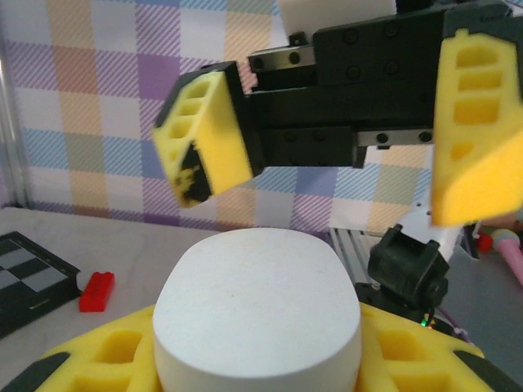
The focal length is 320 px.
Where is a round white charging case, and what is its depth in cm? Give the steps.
Position in the image: (257, 314)
Edges: (154, 310), (359, 310)
Span in pixels = 359 - 154 = 205 px
True span ~ 3.9 cm
Depth = focal length * true span / span in pixels = 320 * 3.9 / 205 = 6.1 cm
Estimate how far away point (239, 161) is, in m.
0.16
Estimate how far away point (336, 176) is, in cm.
70.8
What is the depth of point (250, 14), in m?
0.61
